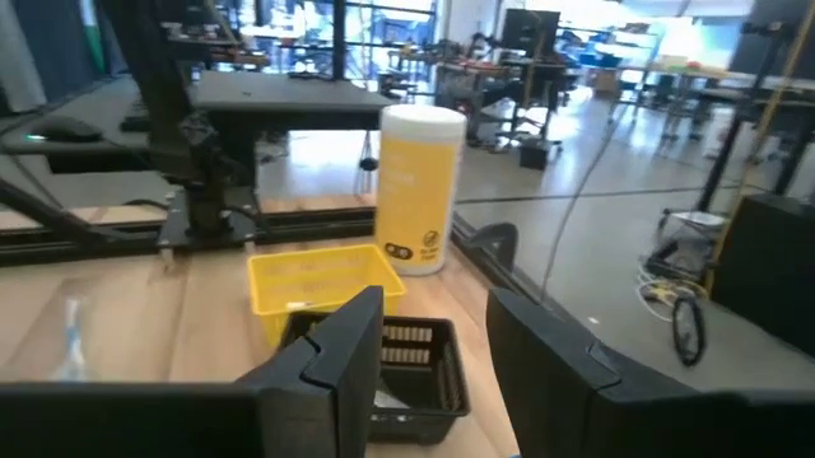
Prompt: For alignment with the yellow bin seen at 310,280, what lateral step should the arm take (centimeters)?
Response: The TCP must translate sideways to align with the yellow bin seen at 310,280, by 12.5 centimeters left.

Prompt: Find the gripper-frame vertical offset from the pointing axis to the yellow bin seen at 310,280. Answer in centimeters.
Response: In the gripper frame, the vertical correction needed to align with the yellow bin seen at 310,280 is 17.7 centimeters down.

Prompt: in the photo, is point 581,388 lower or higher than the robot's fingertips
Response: Point 581,388 is lower in the photo.

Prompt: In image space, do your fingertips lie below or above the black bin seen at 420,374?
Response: The fingertips appear above the black bin seen at 420,374 in the shot.

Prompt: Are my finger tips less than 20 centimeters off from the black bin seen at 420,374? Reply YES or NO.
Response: NO

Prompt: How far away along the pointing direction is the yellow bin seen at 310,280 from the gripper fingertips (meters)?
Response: The forward distance from the fingertips along the gripper's axis to the yellow bin seen at 310,280 is 0.356 meters.

